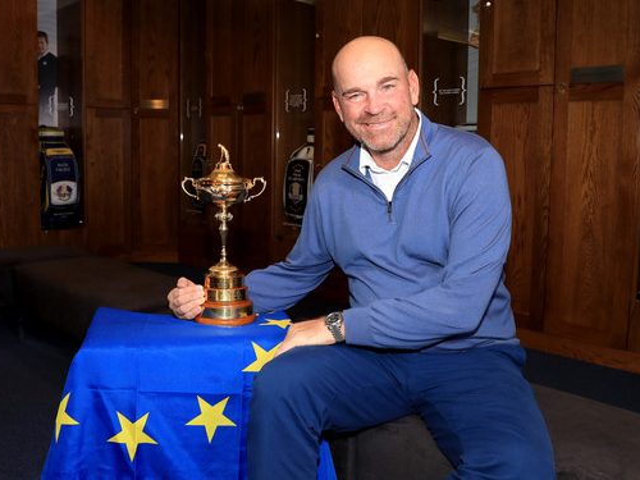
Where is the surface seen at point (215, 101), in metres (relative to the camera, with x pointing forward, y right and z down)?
(5.98, -0.87, -1.16)

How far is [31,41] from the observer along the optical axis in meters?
5.78

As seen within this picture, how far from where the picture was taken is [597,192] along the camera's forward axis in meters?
3.54

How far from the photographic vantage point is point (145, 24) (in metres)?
6.42

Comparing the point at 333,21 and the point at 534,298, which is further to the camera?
the point at 333,21

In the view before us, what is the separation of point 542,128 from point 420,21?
3.50 ft

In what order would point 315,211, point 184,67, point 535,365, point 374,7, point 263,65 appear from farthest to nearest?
point 184,67, point 263,65, point 374,7, point 535,365, point 315,211

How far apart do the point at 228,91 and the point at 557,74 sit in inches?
118

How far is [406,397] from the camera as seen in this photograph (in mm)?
1568

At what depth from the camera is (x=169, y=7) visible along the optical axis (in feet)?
21.3

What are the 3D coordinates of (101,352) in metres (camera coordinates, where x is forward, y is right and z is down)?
(1.59, -0.48, 0.25)

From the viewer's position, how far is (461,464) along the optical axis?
4.39 ft

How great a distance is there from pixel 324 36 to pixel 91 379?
3.65 metres

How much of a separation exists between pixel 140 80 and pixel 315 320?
536 cm

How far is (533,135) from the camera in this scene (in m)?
3.76

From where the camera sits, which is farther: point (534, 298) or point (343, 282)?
point (343, 282)

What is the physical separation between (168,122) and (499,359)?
5470 millimetres

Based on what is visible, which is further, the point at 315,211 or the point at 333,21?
the point at 333,21

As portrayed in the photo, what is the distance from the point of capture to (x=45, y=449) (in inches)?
97.4

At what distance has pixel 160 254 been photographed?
6659mm

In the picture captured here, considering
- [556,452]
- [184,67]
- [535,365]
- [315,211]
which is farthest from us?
[184,67]

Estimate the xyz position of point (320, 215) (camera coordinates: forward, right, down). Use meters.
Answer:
(1.87, 0.00, -0.06)

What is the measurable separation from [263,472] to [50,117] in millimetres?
5861
